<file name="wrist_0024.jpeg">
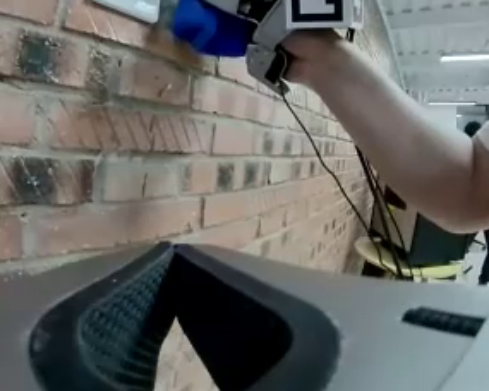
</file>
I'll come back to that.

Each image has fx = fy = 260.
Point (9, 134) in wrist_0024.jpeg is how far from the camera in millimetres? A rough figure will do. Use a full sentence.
Point (9, 134) in wrist_0024.jpeg has a depth from the camera of 167 mm.
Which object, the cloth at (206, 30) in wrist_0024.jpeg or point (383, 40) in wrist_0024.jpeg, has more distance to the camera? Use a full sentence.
Measured from the camera, the farther of the cloth at (206, 30) in wrist_0024.jpeg and point (383, 40) in wrist_0024.jpeg is point (383, 40) in wrist_0024.jpeg.
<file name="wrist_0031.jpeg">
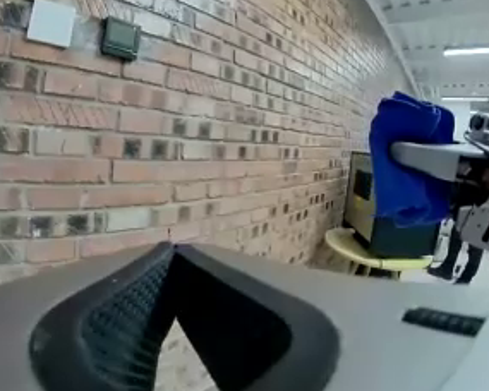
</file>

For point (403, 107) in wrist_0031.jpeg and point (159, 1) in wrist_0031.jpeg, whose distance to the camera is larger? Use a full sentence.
For point (403, 107) in wrist_0031.jpeg versus point (159, 1) in wrist_0031.jpeg, the deeper object is point (159, 1) in wrist_0031.jpeg.
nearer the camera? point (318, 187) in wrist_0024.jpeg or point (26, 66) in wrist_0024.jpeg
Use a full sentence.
Of point (318, 187) in wrist_0024.jpeg and point (26, 66) in wrist_0024.jpeg, the lower depth value goes to point (26, 66) in wrist_0024.jpeg.
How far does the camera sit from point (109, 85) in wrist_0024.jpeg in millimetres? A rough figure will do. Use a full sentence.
The camera sees point (109, 85) in wrist_0024.jpeg at a depth of 236 mm.
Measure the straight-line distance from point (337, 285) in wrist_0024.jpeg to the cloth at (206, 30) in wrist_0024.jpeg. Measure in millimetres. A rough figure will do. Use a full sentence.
The cloth at (206, 30) in wrist_0024.jpeg lies at a distance from point (337, 285) in wrist_0024.jpeg of about 310 mm.
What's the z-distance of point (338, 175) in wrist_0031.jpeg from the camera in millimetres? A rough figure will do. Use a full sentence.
The picture puts point (338, 175) in wrist_0031.jpeg at a depth of 1695 mm.
